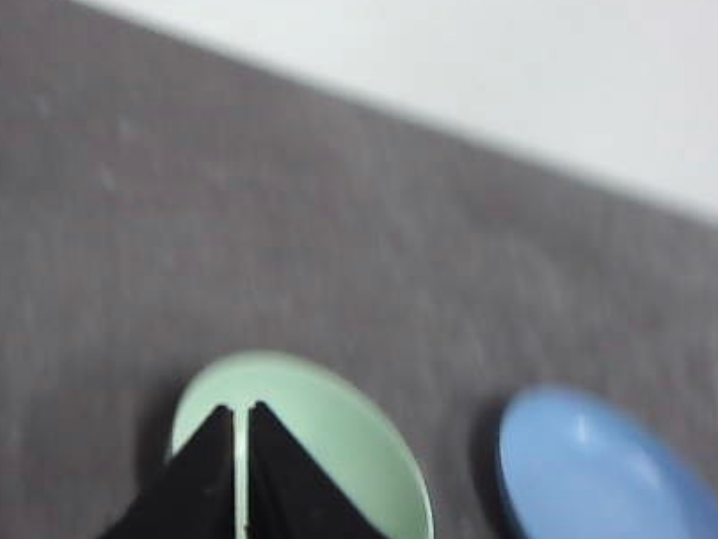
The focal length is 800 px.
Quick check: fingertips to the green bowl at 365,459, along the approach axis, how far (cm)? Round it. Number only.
25

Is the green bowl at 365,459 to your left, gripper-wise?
No

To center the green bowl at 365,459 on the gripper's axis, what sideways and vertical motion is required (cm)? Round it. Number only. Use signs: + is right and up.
(6, -19)

